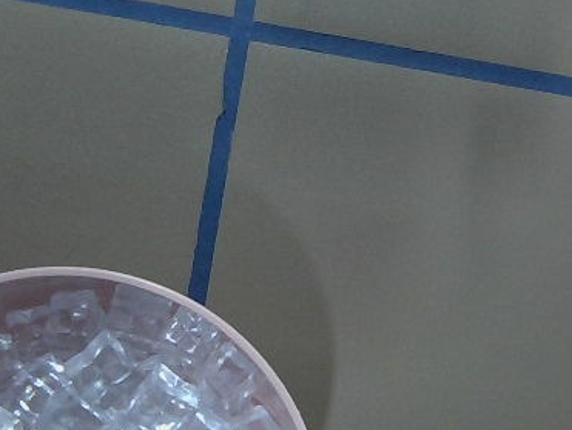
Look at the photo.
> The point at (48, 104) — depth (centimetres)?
37.0 centimetres
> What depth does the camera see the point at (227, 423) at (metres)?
0.318 metres
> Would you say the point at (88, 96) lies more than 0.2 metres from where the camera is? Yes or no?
yes
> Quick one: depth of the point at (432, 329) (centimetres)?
37.1 centimetres
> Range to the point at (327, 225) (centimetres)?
37.0 centimetres
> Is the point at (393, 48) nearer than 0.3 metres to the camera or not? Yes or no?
no
